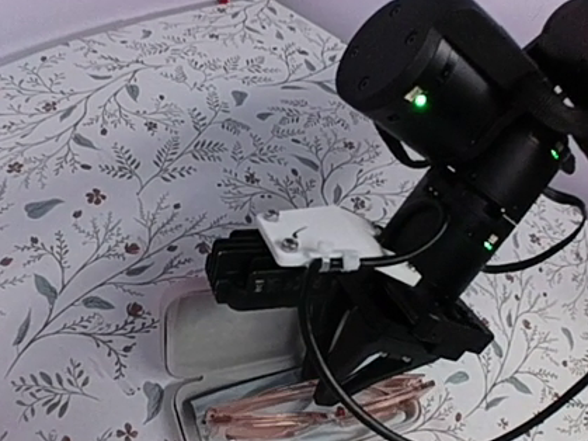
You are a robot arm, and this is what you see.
[request] I want to know how far the spot at (118, 202) is from the camera.
[reply] 37.2 cm.
[request] I want to know how far the spot at (267, 166) is from the camera.
[reply] 45.7 cm.
[request] I want to know how far the sunglasses at (313, 407) is from the camera.
[reply] 29.1 cm.
[request] I want to know how far the spot at (286, 337) is from the camera.
[reply] 30.2 cm.
